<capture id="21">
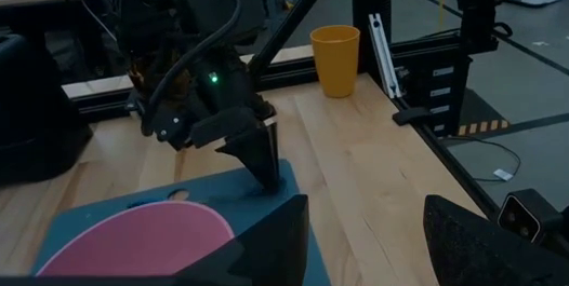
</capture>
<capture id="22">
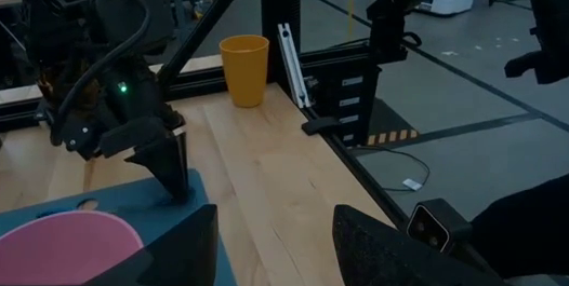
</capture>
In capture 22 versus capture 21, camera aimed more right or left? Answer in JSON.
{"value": "right"}

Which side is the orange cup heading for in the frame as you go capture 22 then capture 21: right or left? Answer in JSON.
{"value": "right"}

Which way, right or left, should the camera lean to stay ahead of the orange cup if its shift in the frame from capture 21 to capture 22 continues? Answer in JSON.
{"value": "left"}

